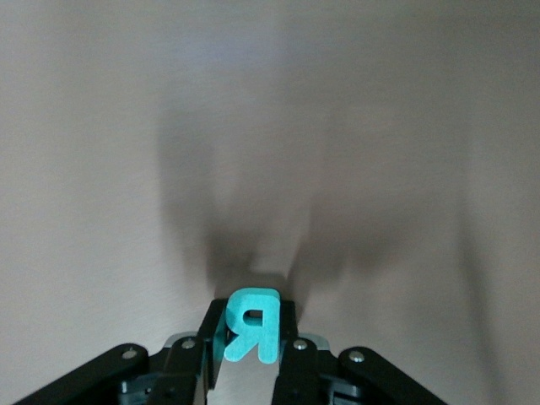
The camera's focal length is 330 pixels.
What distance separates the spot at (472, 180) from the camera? 147 mm
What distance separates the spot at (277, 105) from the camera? 143 mm
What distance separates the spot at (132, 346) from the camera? 112 mm
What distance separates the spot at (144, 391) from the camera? 106 mm
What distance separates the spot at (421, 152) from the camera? 146 mm
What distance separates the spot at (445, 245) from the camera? 152 mm
